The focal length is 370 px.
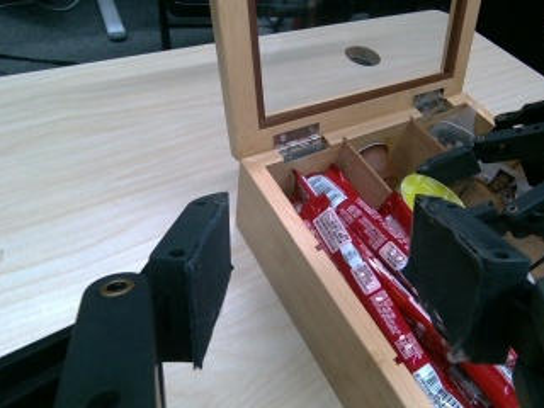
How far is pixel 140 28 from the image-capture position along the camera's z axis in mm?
1618

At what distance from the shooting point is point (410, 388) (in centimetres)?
16.5

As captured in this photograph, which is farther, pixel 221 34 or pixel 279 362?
pixel 279 362

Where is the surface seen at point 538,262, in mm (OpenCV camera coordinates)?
(176, 39, 233)

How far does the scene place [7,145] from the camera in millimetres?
324

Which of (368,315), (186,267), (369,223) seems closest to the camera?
(186,267)

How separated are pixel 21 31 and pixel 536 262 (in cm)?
185.4

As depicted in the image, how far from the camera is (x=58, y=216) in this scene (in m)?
0.287

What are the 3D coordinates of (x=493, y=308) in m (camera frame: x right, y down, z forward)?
(0.044, 0.021, 0.070)

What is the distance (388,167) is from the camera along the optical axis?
0.288 metres

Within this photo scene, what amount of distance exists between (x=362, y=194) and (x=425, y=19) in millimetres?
161

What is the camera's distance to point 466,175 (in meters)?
0.256

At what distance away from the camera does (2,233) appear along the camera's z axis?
0.273 m

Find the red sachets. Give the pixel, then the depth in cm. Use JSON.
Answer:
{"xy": [364, 255], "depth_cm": 21.0}

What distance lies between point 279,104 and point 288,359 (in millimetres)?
169

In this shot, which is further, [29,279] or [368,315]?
[29,279]

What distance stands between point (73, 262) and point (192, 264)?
231 mm

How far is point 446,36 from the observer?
30.3 centimetres
